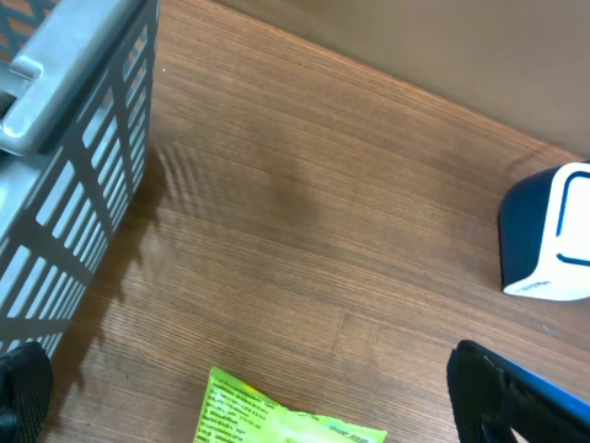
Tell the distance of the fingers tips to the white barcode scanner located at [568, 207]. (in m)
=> 0.392 m.
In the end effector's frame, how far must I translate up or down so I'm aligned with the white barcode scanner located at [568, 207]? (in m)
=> Down by 0.073 m.
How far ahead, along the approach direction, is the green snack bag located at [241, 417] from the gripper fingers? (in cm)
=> 13.9 cm.
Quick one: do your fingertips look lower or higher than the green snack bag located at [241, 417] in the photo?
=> Higher.
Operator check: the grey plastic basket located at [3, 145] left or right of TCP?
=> Left.
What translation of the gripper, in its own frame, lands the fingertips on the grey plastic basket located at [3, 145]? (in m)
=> Left by 0.073 m, up by 0.041 m, forward by 0.044 m.
